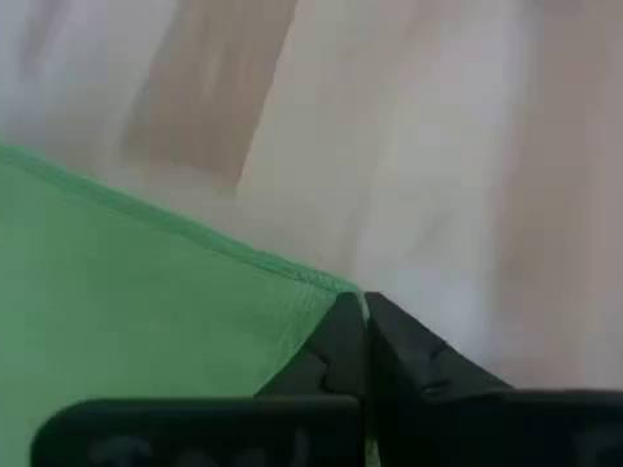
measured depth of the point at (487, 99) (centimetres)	15.3
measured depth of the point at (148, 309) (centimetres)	13.3
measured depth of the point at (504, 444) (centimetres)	3.9
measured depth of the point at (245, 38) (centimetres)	16.2
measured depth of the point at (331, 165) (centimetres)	14.7
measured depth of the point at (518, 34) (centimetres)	16.1
